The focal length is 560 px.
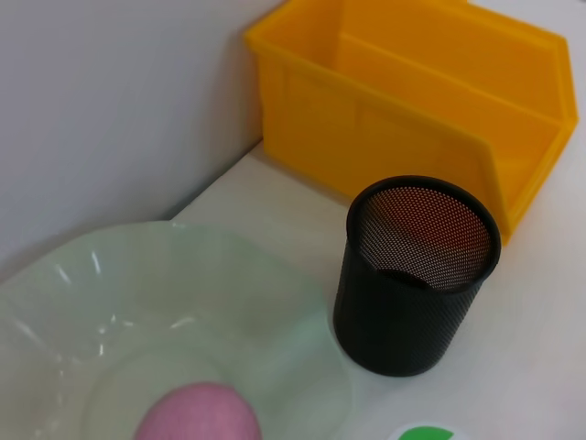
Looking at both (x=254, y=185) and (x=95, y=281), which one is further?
(x=254, y=185)

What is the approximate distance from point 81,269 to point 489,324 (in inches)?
10.83

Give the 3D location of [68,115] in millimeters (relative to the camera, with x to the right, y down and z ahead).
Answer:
(-124, -61, 319)

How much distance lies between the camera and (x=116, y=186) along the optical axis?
0.385 meters

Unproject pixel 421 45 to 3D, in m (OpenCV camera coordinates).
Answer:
(0.110, -0.144, 0.458)

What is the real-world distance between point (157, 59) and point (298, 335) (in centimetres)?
19.3

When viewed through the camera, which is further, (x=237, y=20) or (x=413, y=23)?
(x=413, y=23)

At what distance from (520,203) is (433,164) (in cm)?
6.6

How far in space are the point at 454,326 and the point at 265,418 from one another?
12.5 cm

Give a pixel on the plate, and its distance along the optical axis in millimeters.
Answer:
[276,303], 355 millimeters

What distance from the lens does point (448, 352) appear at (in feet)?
1.230

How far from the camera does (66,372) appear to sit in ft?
1.160

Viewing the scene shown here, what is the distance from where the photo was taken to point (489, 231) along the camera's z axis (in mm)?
311

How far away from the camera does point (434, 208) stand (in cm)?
34.2

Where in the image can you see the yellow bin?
(412, 102)

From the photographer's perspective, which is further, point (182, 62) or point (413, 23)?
point (413, 23)

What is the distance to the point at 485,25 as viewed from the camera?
418 mm

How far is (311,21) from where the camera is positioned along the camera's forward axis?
17.59 inches

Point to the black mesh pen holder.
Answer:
(417, 276)

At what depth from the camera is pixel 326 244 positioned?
429 mm
